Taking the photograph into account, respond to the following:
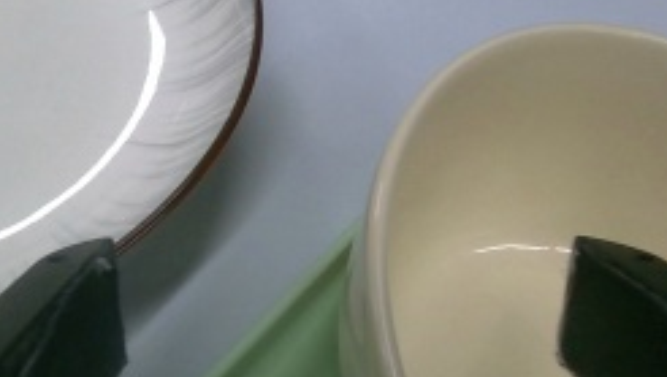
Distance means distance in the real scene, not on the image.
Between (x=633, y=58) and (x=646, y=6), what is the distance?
15.1 cm

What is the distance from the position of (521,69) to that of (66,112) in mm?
109

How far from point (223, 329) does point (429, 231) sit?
55 mm

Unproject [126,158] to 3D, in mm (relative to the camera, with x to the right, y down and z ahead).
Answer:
(-51, -7, 142)

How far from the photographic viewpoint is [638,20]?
254 millimetres

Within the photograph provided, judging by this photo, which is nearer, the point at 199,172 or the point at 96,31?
the point at 199,172

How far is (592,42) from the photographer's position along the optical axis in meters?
0.128

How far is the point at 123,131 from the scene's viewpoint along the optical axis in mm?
148

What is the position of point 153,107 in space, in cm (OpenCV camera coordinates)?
(-4.7, -2.1, 15.2)

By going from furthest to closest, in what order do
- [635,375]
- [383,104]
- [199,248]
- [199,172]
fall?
[383,104], [199,248], [199,172], [635,375]

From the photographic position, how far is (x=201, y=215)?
151mm

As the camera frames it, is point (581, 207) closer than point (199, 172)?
No

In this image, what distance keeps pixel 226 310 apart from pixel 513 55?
0.084 meters

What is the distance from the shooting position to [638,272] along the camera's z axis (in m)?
0.082

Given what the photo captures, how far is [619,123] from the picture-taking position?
141 mm

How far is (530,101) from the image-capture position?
133 mm

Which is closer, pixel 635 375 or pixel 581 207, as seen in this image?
pixel 635 375

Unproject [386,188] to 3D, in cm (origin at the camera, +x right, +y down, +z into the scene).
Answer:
(0.8, 0.0, 9.1)

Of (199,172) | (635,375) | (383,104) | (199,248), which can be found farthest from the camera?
(383,104)

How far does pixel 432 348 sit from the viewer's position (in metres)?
0.148

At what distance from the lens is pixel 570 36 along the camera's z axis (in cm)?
12.4

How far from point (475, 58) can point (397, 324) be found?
6.9 centimetres

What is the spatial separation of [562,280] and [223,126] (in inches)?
4.05
